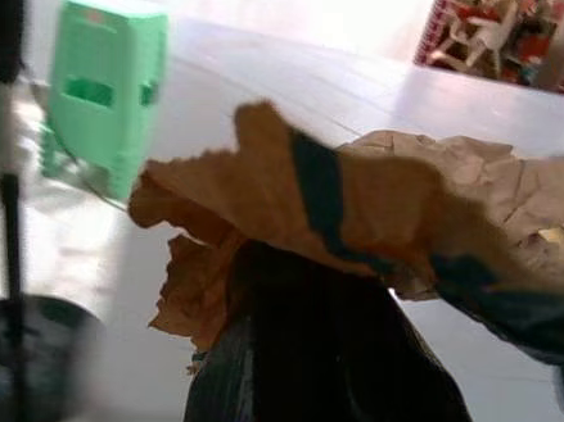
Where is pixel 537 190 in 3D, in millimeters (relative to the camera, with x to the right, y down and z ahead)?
(44, -3, 91)

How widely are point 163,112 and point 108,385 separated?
1.011 ft

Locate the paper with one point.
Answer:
[402, 212]

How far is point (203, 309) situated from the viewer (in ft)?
0.32

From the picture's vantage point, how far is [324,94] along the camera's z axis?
64.1cm

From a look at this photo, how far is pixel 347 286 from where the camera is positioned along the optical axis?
0.07 meters

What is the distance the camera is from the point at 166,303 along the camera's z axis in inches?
4.03

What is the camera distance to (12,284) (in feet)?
2.92

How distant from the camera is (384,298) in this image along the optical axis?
72 millimetres

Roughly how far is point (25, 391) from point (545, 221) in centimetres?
104.4

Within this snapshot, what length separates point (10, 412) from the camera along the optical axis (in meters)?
0.90

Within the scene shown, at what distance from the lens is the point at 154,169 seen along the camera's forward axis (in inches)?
2.97

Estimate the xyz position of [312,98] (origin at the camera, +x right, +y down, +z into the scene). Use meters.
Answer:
(0.035, -0.131, 0.612)
